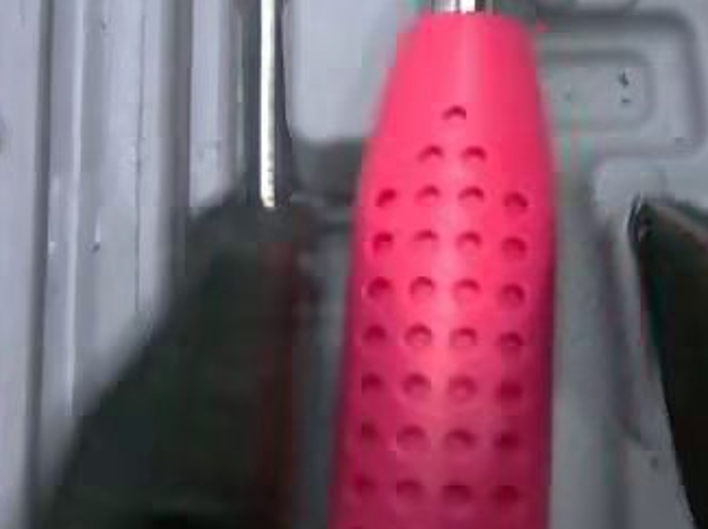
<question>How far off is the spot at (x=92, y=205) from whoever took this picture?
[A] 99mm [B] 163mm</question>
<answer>A</answer>
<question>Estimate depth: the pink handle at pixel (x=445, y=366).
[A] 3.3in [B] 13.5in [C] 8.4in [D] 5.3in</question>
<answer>A</answer>
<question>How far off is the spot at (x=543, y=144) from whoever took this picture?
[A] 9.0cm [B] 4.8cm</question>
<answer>A</answer>
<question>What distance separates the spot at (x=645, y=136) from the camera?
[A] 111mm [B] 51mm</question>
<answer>A</answer>
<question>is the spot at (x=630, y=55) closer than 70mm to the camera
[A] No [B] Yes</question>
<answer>A</answer>
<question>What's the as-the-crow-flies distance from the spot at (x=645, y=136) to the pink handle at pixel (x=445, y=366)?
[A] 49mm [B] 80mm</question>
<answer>A</answer>
